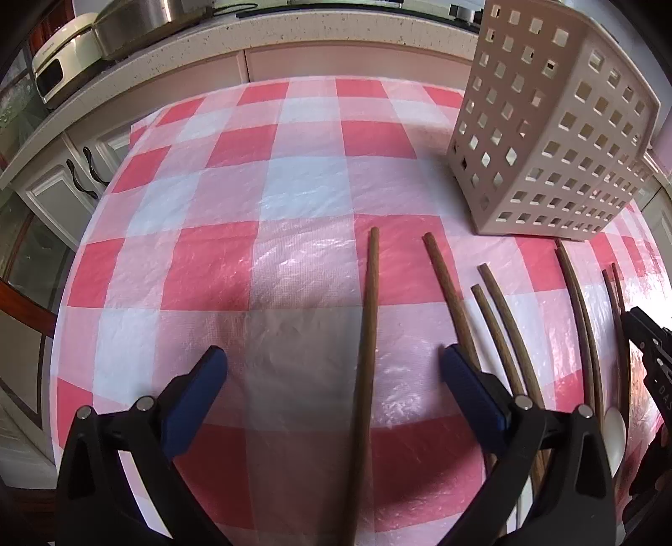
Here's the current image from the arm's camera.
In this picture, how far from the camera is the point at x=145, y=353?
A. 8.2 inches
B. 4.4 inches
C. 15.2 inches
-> B
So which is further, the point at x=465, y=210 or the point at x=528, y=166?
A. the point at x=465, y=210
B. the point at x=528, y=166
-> A
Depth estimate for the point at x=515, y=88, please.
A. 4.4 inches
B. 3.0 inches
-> B
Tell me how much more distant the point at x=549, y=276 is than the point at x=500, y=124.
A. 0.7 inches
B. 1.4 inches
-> B
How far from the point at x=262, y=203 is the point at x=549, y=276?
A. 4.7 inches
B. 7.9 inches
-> B
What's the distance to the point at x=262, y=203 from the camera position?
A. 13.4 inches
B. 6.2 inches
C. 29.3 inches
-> B
